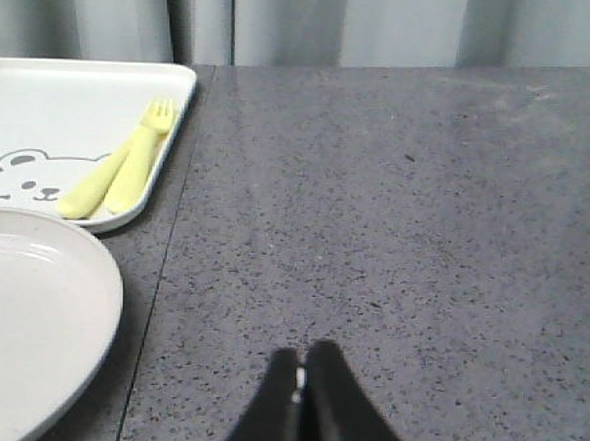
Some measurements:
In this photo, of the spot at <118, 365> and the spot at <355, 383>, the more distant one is the spot at <118, 365>.
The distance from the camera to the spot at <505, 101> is 0.61 m.
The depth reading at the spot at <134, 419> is 0.31 m.
